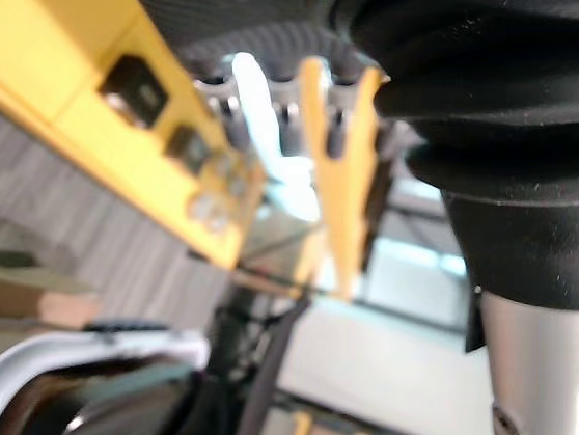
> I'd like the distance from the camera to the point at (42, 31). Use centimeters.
Around 42.9 centimeters.
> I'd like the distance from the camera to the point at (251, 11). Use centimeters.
Around 7.3 centimeters.
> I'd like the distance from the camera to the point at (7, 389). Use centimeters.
Around 24.0 centimeters.
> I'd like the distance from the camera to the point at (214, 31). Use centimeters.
Around 8.0 centimeters.
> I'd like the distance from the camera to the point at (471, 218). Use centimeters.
Around 7.1 centimeters.
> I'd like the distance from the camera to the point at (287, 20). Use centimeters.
Around 7.5 centimeters.
